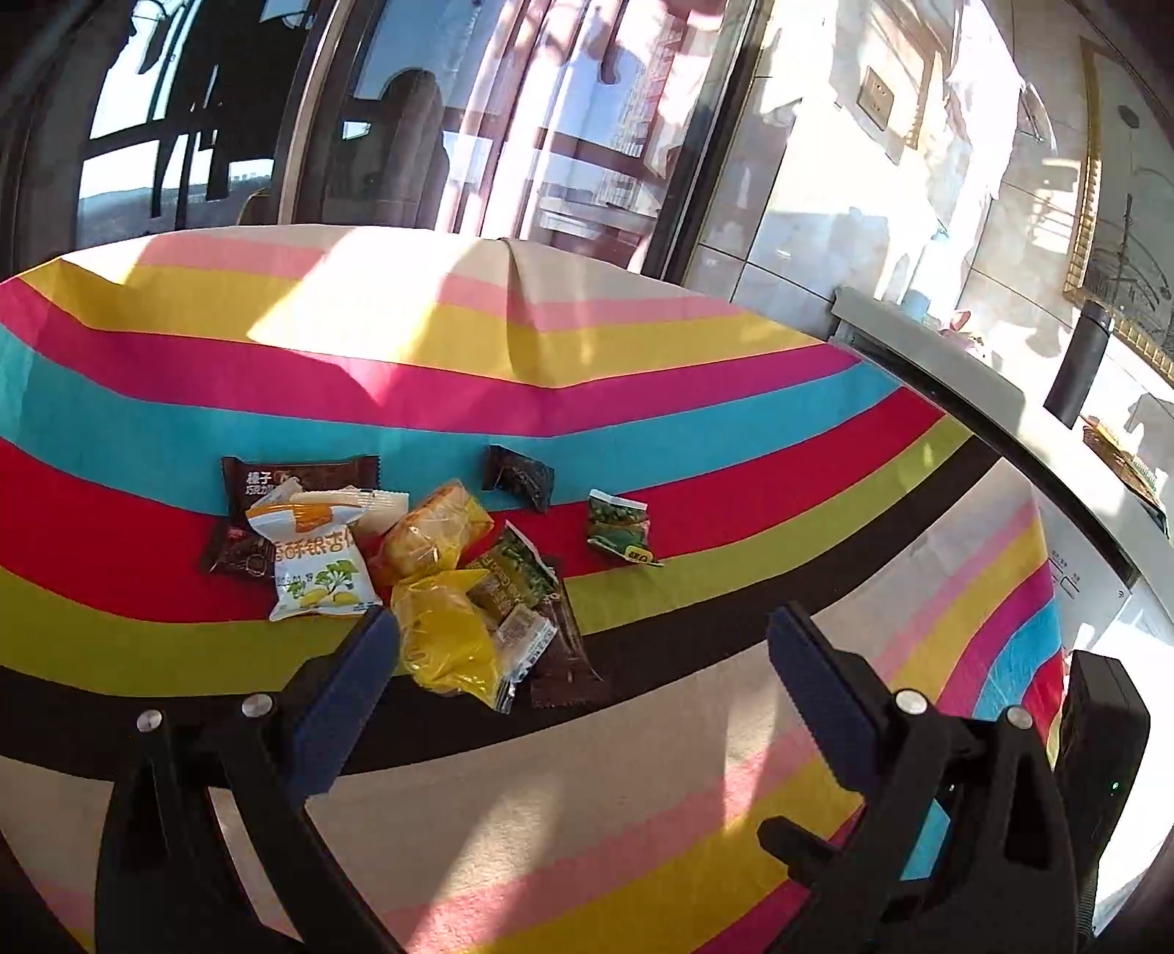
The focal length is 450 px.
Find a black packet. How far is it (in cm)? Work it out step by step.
Position in the image: (516, 478)
Edge pixels: (485, 463), (552, 492)
Size in pixels = sqrt((552 - 485)^2 + (492 - 463)^2) = 73 px
True size: about 5.1 cm
Distance from the camera = focal length * true size / size in pixels = 450 * 5.1 / 73 = 31.4 cm
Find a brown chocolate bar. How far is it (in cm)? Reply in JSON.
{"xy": [566, 652], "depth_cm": 20.6}
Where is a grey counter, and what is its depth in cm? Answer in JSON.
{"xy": [954, 381], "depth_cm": 44.4}
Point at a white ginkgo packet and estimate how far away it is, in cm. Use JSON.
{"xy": [315, 565], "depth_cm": 17.5}
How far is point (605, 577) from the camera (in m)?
0.281
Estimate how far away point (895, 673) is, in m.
0.262
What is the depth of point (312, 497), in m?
0.184
